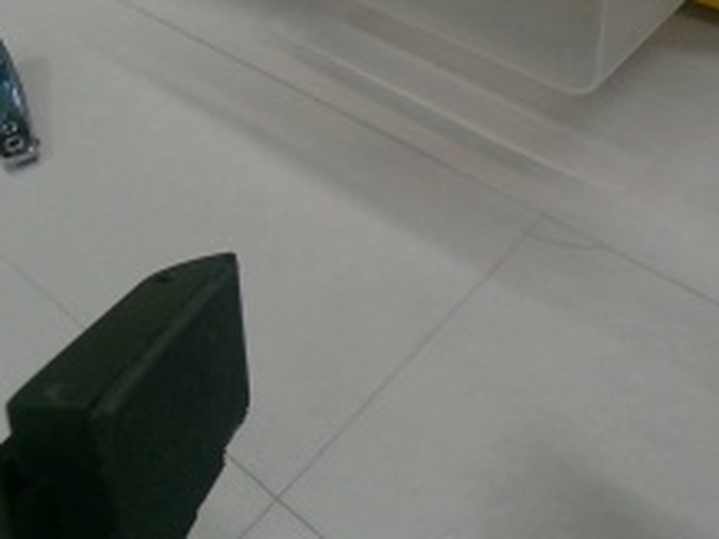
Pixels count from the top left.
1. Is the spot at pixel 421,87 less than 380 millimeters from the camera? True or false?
True.
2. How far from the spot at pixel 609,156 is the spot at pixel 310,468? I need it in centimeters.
About 11.5 centimeters.
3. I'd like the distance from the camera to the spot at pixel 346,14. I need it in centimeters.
About 25.0 centimeters.
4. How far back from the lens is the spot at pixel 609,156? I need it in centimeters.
About 19.2 centimeters.
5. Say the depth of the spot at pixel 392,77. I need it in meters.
About 0.226 meters.
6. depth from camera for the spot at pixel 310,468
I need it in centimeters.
About 15.1 centimeters.
